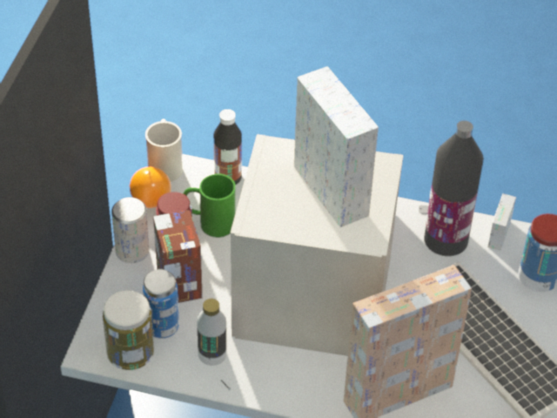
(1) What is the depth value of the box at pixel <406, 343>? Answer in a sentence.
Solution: The distance between the camera and the box at pixel <406, 343> comes out to 2.34 meters.
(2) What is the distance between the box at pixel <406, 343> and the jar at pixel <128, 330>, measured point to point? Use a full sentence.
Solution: The actual distance between the box at pixel <406, 343> and the jar at pixel <128, 330> is close to 0.49 meters.
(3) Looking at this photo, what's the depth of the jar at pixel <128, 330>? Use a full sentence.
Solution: The jar at pixel <128, 330> lies at roughly 2.45 meters from the camera.
